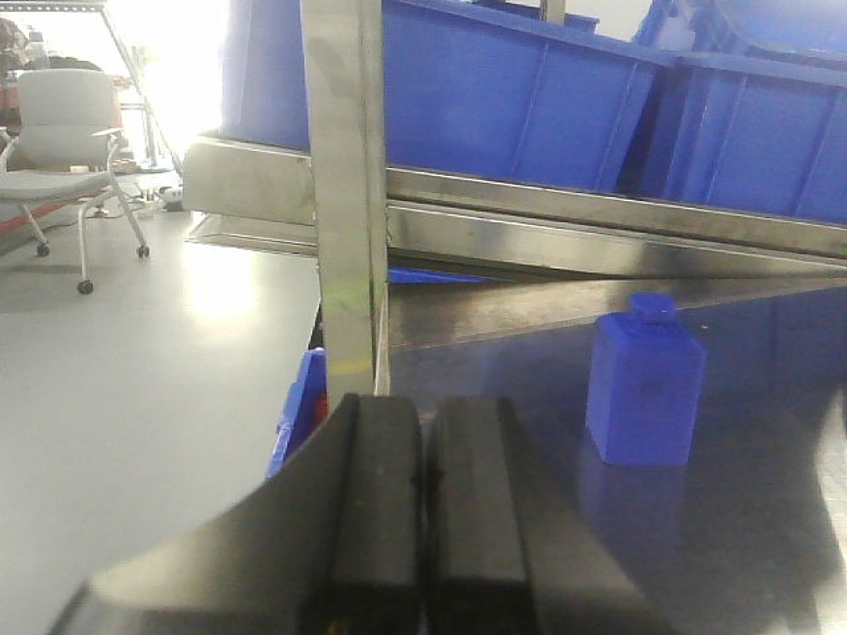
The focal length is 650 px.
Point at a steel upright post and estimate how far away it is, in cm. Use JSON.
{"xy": [347, 199], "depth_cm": 56.7}
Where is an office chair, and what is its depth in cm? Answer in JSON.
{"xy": [66, 126], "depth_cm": 270.9}
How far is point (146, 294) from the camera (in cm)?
249.7
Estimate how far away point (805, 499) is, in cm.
31.8
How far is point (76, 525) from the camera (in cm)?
134.3
